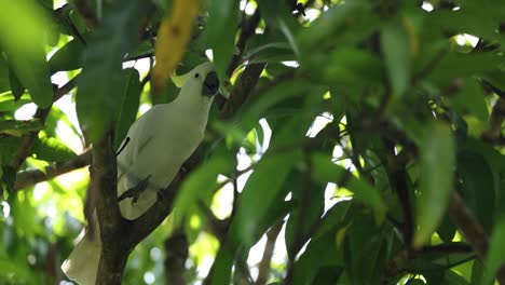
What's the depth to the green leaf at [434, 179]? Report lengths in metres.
2.0 m
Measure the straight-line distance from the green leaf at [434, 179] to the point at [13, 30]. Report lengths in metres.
0.6 m
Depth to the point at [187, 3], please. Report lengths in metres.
2.1 m
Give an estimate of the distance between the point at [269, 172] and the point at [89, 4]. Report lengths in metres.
0.6 m
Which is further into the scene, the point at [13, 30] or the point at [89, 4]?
the point at [89, 4]
